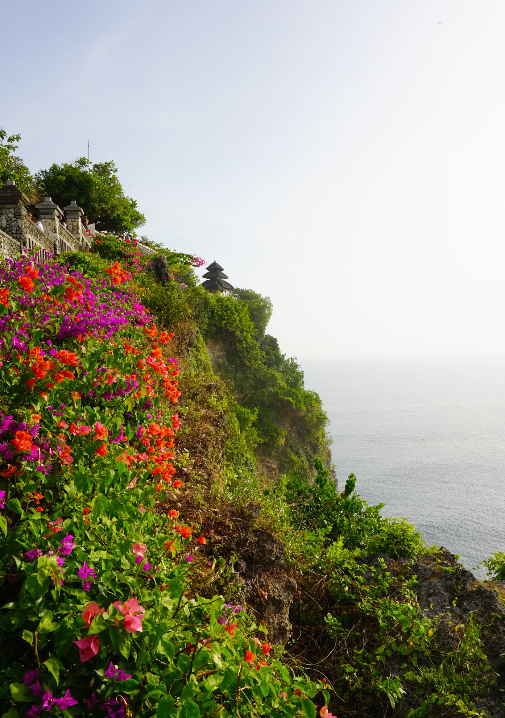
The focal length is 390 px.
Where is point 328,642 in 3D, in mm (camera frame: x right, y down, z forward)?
(807, 3005, 4115)

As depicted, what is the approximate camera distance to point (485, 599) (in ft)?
14.9

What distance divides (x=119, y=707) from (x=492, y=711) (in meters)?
3.84

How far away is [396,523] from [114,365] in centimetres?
515

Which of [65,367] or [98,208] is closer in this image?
[65,367]

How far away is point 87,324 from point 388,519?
18.1 ft

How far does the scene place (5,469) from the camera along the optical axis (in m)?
2.03

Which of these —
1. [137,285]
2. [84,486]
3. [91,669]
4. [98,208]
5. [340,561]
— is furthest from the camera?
[98,208]

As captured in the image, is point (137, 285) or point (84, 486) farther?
point (137, 285)

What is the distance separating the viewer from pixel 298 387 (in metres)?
28.5

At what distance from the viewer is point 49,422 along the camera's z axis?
2427 millimetres

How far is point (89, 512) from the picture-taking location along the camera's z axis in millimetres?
1939

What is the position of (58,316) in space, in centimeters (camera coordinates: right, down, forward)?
(-184, -41, 369)

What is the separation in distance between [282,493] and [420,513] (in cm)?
5713

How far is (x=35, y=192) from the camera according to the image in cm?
1983

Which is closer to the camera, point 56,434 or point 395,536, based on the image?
point 56,434

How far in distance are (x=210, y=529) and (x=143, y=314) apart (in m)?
3.46

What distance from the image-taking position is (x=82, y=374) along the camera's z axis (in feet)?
10.6

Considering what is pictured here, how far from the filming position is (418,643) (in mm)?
3858

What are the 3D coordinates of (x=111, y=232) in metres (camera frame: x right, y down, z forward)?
(-8.81, -7.89, 24.27)

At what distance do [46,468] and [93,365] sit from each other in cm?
104

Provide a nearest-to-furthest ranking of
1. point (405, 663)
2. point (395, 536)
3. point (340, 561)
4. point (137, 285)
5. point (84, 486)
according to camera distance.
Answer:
point (84, 486) < point (405, 663) < point (340, 561) < point (395, 536) < point (137, 285)

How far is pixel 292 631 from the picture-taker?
13.0 feet
